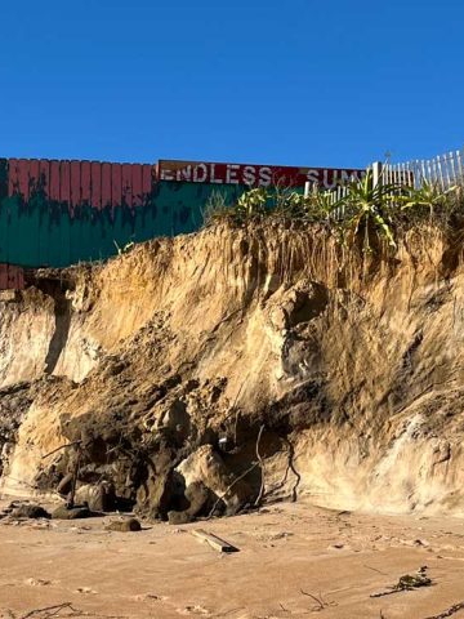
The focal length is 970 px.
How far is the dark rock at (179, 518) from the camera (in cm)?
1111.7
